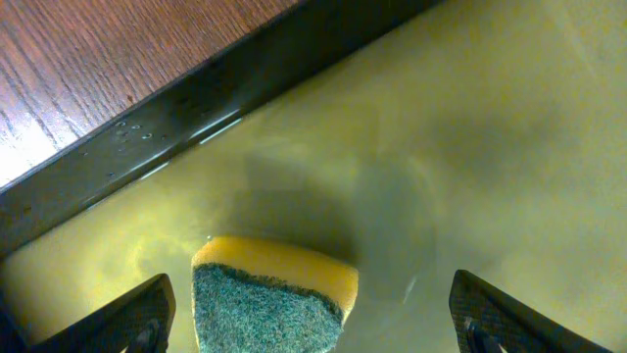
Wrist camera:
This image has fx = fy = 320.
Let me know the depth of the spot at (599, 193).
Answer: 11 centimetres.
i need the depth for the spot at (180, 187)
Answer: 12 centimetres.
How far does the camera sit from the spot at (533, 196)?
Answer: 11 centimetres.
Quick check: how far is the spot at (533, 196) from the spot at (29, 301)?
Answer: 20 centimetres.
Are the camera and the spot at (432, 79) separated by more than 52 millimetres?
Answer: Yes.
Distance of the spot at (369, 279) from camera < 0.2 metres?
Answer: Yes.
